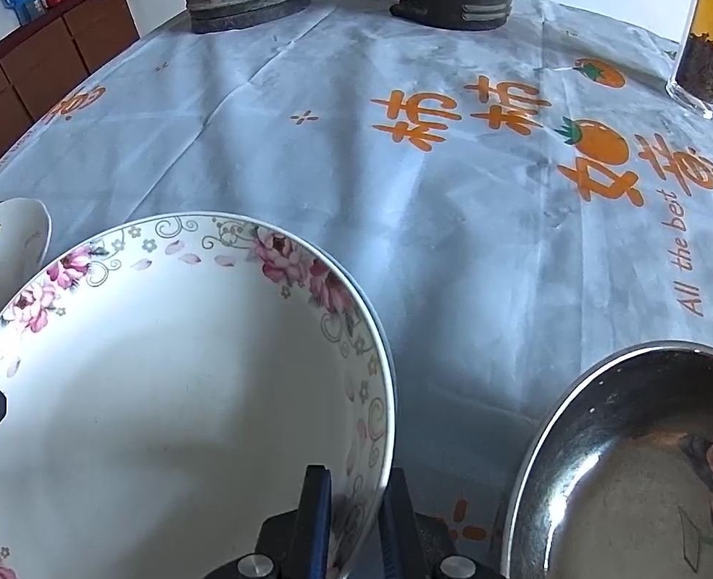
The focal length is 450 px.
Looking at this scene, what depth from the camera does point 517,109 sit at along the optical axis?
30.3cm

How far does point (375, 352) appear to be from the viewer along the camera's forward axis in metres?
0.130

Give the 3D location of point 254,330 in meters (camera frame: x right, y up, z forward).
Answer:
(-0.038, -0.015, 0.165)

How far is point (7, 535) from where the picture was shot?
0.110 metres

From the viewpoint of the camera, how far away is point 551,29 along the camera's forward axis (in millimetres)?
429

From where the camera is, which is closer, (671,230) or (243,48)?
(671,230)

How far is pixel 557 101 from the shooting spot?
0.313 meters

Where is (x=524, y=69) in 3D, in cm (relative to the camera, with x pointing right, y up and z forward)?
(14.9, 20.4, 34.9)

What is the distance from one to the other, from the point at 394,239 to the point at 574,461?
0.463 feet

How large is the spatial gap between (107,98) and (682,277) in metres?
0.531

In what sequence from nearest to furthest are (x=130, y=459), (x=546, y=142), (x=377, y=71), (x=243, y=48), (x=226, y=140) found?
(x=130, y=459)
(x=546, y=142)
(x=226, y=140)
(x=377, y=71)
(x=243, y=48)

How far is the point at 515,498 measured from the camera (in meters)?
0.093

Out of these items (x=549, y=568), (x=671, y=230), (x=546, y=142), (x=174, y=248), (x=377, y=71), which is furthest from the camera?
(x=377, y=71)

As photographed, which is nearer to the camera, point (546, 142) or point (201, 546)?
point (201, 546)

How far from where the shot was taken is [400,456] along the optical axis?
0.159 m

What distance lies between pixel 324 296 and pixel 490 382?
7.8cm

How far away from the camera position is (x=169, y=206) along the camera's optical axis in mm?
263

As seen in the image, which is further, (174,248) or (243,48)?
(243,48)

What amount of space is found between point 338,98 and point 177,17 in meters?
0.468

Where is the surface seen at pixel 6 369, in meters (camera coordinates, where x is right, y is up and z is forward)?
(-0.150, -0.027, 0.145)

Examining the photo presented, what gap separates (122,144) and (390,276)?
0.267m

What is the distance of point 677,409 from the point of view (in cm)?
11.5

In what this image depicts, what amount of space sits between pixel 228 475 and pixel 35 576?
0.292ft
